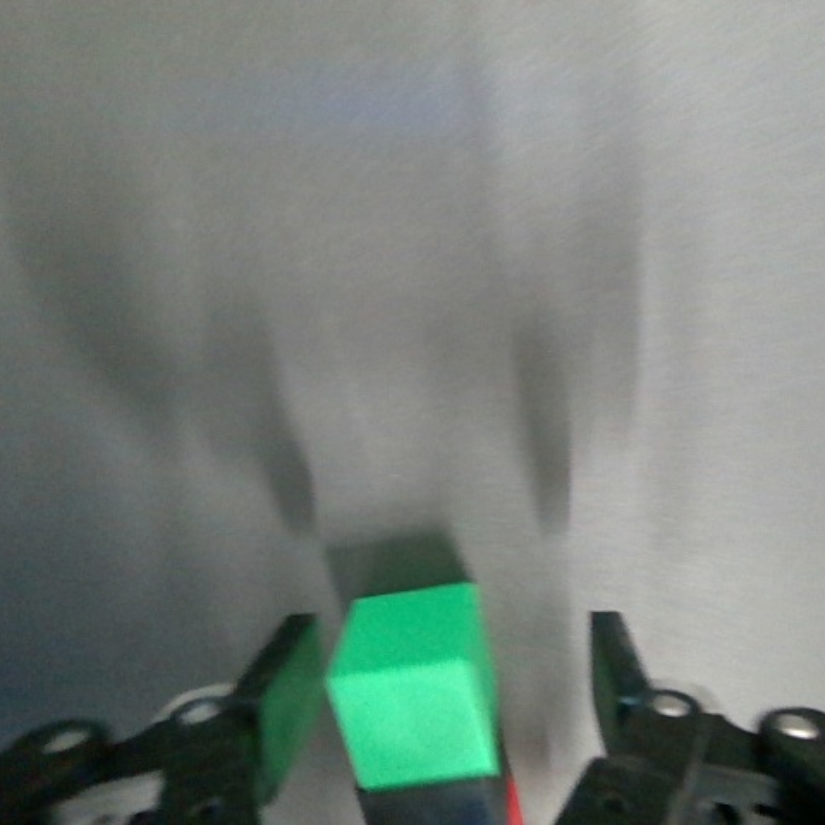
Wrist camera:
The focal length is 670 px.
Relative to where the jaws point in the wrist view, the black cube at pixel (439, 801) is 0.9 inches down.
The TCP must translate sideways to align with the green cube at pixel (408, 688), by 0.3 inches left.
